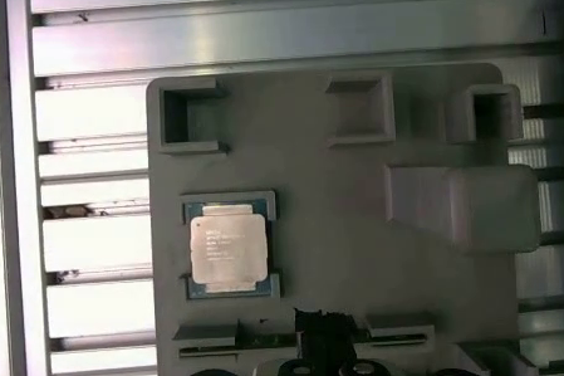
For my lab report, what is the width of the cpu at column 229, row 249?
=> 4.4 cm
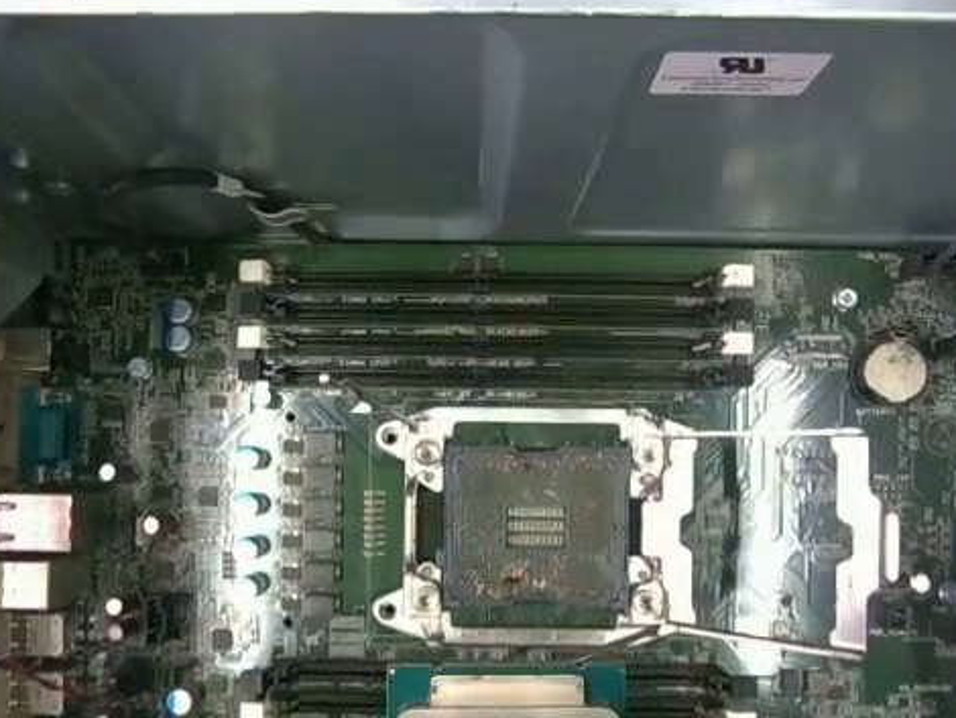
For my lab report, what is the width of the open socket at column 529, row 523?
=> 8.6 cm
